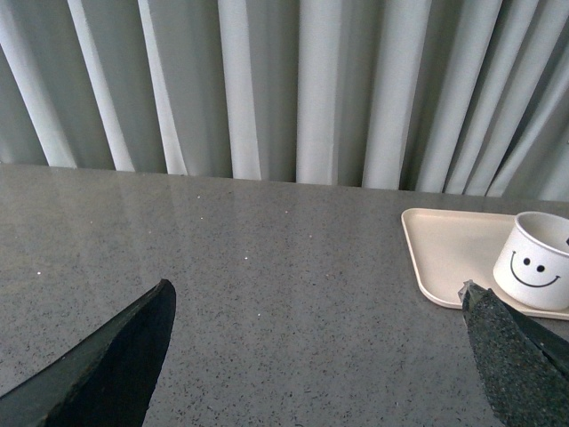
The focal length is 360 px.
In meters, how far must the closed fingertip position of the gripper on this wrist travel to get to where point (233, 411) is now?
0.262

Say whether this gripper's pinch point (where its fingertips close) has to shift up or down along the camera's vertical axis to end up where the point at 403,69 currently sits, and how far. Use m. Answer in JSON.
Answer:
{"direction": "up", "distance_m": 0.261}

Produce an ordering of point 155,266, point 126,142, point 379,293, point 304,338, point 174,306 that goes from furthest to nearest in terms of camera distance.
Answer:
point 126,142, point 155,266, point 379,293, point 304,338, point 174,306

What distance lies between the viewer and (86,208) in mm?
619

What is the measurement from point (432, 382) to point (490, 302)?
0.299 meters

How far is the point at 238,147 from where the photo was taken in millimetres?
687

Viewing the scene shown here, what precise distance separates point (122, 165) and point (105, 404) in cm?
76.3

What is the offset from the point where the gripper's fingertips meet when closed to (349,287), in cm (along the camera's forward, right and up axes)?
(34.8, 7.5, -6.6)

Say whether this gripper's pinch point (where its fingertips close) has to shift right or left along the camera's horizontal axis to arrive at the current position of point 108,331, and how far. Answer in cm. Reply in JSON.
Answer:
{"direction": "left", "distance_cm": 4.6}

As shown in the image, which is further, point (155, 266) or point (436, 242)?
point (436, 242)

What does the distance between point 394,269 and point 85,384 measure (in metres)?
0.461

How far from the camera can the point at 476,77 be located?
0.558 metres

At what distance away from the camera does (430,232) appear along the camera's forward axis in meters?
0.562

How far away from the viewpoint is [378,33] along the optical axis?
1.852ft

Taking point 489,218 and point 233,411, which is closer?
point 233,411

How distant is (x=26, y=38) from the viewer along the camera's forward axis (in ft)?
2.017

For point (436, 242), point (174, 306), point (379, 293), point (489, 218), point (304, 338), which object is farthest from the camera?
point (489, 218)

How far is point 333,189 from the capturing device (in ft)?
2.274

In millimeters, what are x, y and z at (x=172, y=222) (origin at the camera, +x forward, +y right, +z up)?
(580, -181, -7)

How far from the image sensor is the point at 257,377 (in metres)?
0.340

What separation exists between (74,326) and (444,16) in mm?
666

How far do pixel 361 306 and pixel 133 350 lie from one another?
375 mm

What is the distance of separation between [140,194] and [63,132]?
23.1cm

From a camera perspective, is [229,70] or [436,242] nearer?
[436,242]

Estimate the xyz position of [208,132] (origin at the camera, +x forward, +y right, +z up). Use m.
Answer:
(0.706, -0.150, 0.171)

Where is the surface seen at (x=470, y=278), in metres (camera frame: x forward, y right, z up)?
(0.466, 0.247, -0.080)

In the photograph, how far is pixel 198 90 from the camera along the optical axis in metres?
0.647
